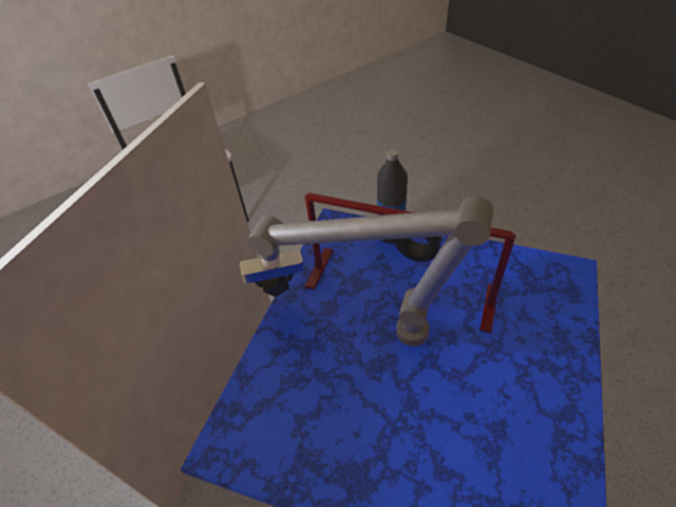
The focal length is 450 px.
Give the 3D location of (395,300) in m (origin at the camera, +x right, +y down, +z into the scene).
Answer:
(0.164, 0.132, 1.273)

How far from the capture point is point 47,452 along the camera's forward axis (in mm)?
1861

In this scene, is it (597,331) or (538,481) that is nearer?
(538,481)

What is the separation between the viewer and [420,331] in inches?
45.60

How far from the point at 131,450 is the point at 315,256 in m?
0.806

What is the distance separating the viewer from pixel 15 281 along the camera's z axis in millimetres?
931

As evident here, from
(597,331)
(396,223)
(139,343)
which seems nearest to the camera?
(396,223)

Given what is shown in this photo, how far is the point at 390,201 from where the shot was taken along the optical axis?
129.4 centimetres

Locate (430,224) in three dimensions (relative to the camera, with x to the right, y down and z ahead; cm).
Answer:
(17.9, -5.6, 86.5)

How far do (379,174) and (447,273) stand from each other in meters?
0.429

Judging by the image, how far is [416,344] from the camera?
45.69 inches

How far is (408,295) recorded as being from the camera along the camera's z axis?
3.640 feet

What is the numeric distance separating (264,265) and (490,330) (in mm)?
607

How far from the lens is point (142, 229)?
123.9 centimetres

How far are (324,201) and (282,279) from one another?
24.8 cm

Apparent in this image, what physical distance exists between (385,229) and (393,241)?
0.515 metres

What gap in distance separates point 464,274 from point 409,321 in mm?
312

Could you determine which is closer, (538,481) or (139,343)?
(538,481)

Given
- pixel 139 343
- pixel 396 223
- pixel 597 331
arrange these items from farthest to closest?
pixel 139 343 → pixel 597 331 → pixel 396 223

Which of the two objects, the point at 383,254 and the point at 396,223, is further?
the point at 383,254

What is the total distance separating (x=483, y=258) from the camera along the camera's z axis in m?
1.354

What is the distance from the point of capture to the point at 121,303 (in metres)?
1.225

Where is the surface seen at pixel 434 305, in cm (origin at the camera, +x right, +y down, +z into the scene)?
(27.1, 14.5, 125.0)
